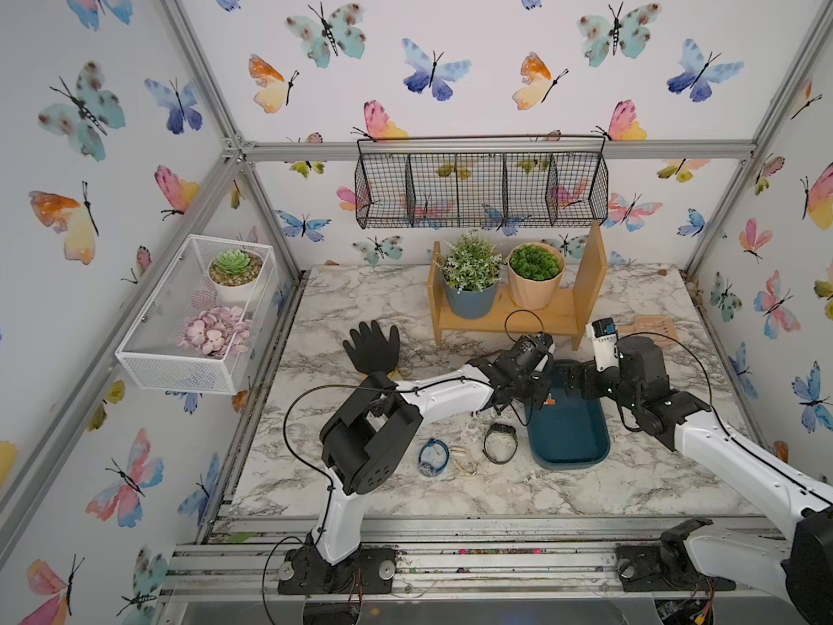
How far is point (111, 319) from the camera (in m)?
0.626
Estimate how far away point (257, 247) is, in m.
0.769
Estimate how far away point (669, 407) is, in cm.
60.7
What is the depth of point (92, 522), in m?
0.622
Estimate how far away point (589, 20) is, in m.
0.784
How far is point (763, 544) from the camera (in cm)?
53.6
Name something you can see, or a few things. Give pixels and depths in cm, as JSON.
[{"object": "blue round watch", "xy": [434, 454], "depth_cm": 89.0}, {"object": "black digital watch", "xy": [503, 427], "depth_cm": 87.4}, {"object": "aluminium frame post", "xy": [240, 160], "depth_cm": 94.7}, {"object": "aluminium front rail", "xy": [438, 555], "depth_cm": 77.9}, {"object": "dark teal storage box", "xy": [582, 439], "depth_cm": 90.1}, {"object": "green leafy plant", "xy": [469, 265], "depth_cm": 90.6}]
